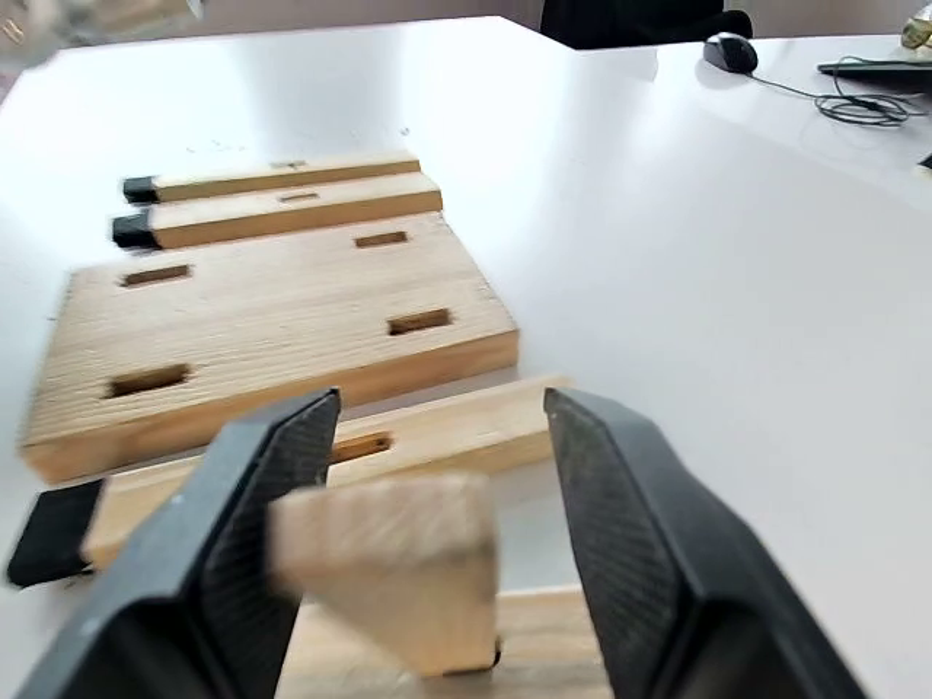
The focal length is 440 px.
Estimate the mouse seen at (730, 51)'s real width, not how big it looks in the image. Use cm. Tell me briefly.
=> Looks like 5.6 centimeters.
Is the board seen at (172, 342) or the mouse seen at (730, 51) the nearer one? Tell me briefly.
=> That's the board.
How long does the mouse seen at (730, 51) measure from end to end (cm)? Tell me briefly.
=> Maybe 8.7 centimeters.
